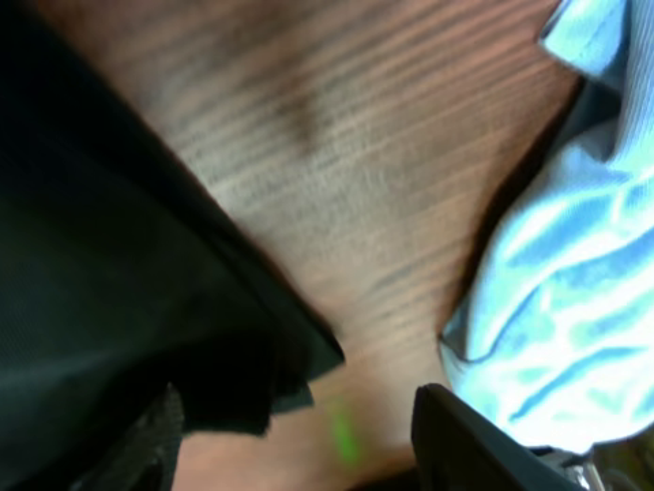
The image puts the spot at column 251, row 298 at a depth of 5.4 inches.
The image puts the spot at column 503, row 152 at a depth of 5.0 inches.
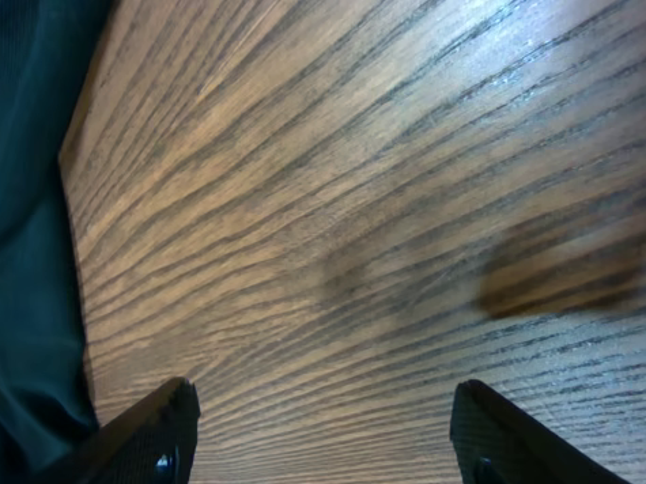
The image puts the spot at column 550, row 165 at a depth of 3.4 inches.
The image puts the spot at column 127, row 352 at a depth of 8.4 inches.
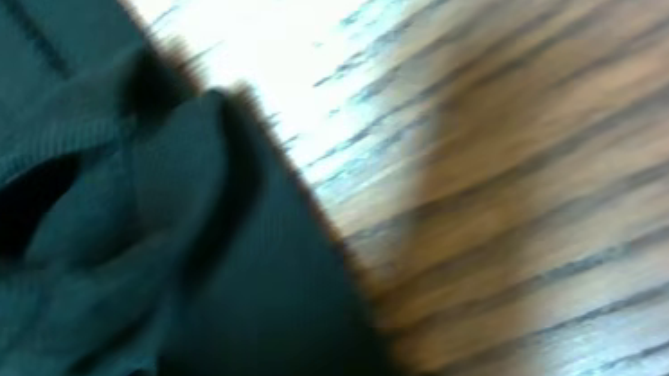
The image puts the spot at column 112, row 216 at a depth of 3.7 inches.
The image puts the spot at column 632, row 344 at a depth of 3.7 inches.
